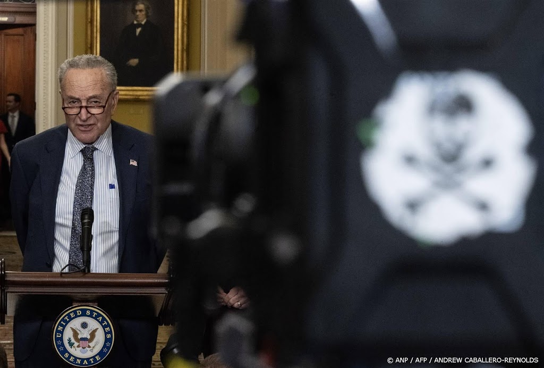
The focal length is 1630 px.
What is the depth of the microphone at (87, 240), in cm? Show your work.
Opposite edges: (87, 207), (87, 273)
Physical size across the view: about 15.6 cm
Apparent size = 273 - 207 = 66 px
Distance from the camera = focal length * physical size / apparent size = 1630 * 15.6 / 66 = 385.3 cm
